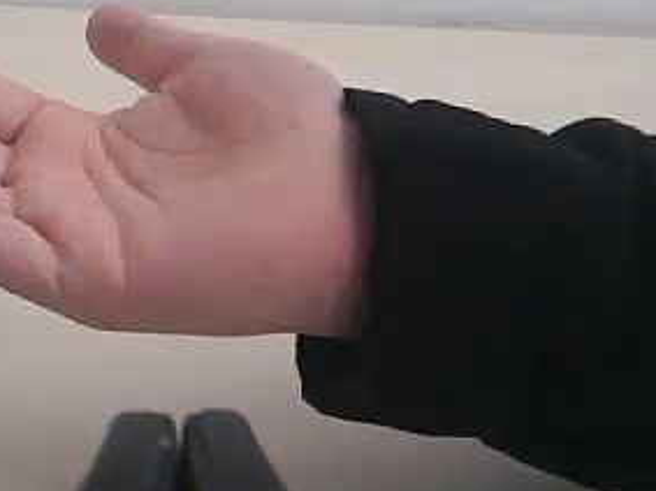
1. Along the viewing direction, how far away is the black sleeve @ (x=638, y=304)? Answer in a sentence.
The camera sees the black sleeve @ (x=638, y=304) at a depth of 26.7 cm.
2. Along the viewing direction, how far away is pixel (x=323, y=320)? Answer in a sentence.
The camera sees pixel (x=323, y=320) at a depth of 27.2 cm.
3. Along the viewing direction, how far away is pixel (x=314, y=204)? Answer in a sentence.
The camera sees pixel (x=314, y=204) at a depth of 26.3 cm.
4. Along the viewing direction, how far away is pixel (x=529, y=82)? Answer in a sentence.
The camera sees pixel (x=529, y=82) at a depth of 62.6 cm.
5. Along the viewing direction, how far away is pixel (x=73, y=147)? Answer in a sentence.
The camera sees pixel (x=73, y=147) at a depth of 27.4 cm.
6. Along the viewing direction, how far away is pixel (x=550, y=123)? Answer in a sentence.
The camera sees pixel (x=550, y=123) at a depth of 59.0 cm.
